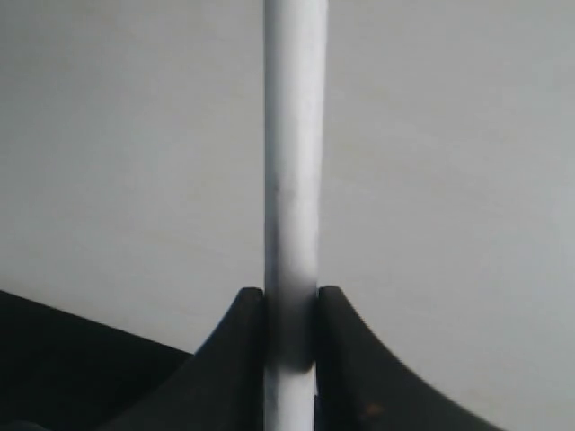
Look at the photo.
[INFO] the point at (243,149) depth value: 9.5 in
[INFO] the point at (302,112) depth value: 3.7 in
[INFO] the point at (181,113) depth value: 9.4 in
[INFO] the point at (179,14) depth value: 8.8 in
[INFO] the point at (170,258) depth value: 10.5 in
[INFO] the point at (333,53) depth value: 8.7 in
